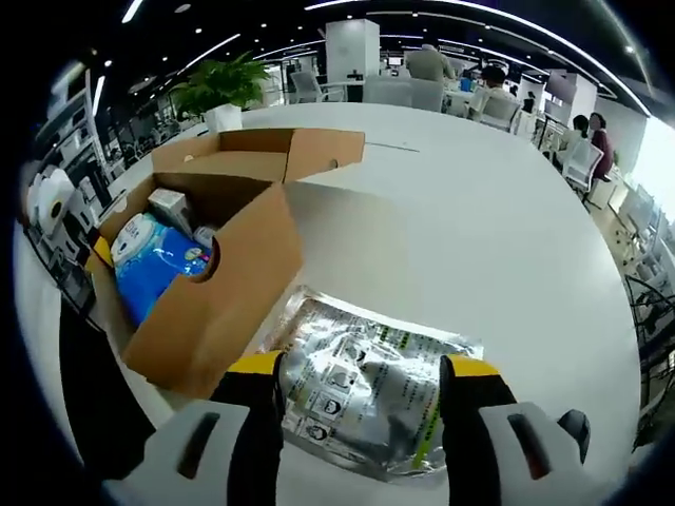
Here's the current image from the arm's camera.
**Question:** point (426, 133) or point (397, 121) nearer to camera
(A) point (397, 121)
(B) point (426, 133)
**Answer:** B

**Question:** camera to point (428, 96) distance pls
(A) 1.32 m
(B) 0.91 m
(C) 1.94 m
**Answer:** B

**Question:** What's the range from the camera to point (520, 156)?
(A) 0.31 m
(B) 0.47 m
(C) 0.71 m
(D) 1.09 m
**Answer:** B

